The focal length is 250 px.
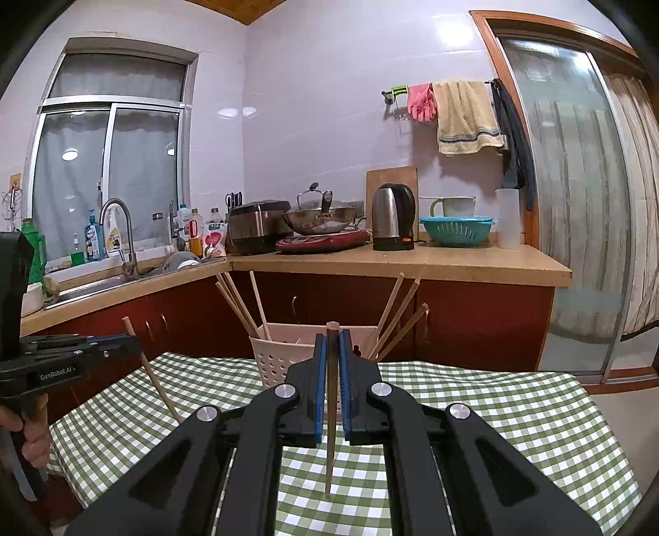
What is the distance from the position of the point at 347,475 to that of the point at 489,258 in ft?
1.990

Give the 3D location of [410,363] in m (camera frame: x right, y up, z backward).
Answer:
(0.176, -0.191, -0.525)

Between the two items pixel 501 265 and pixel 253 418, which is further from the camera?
pixel 501 265

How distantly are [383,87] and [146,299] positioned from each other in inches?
55.12

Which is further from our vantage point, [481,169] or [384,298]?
[481,169]

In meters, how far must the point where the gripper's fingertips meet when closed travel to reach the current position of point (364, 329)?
0.239

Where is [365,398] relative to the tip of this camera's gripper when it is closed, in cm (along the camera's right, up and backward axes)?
(1.0, -0.4, 5.2)

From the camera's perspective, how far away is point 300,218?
3.173 ft

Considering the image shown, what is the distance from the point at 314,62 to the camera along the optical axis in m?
1.141

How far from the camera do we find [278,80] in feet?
4.274

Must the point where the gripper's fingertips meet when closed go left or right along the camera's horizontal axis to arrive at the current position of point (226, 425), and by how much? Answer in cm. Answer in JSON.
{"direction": "left", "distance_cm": 3.5}

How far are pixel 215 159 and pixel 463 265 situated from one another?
1597 mm

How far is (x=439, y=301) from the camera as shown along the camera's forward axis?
1.914ft

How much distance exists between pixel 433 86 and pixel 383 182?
540 millimetres

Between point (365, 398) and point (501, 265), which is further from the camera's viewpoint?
point (501, 265)

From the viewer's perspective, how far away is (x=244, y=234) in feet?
3.478

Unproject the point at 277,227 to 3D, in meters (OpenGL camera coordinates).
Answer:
(-0.245, 0.227, -1.111)

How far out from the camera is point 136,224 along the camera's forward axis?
3.842 ft

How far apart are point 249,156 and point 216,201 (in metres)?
0.407

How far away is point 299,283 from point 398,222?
1.249 feet

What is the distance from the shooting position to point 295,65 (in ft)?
3.972

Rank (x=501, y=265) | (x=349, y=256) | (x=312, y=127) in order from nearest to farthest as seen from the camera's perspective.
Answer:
(x=501, y=265) → (x=349, y=256) → (x=312, y=127)

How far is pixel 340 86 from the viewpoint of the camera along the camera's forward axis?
3.662ft

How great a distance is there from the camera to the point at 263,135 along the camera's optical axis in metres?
1.464

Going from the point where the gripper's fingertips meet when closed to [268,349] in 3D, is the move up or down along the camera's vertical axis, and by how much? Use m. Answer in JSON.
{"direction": "down", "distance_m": 0.066}

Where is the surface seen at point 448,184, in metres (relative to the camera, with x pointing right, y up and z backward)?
(0.522, 0.415, -0.986)

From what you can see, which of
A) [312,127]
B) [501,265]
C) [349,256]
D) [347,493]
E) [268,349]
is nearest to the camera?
[347,493]
